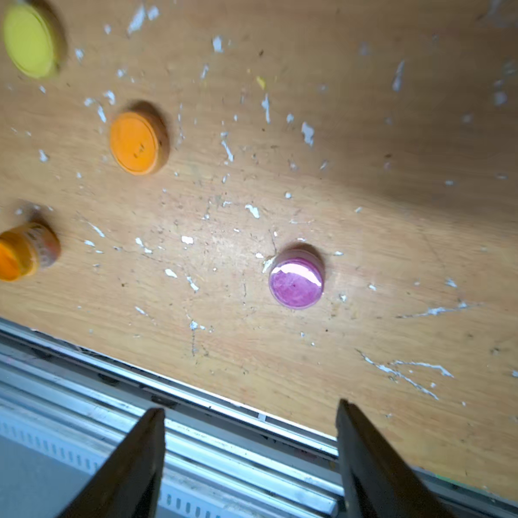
how much sideways and how much vertical for the gripper to target the pink lid
A. 1.2 inches left, 0.1 inches up B. 1.2 inches right, 0.1 inches up
B.
How much farther forward along the tool axis is the pink lid than the fingertips?
A. 3.3 inches B. 1.9 inches
A.
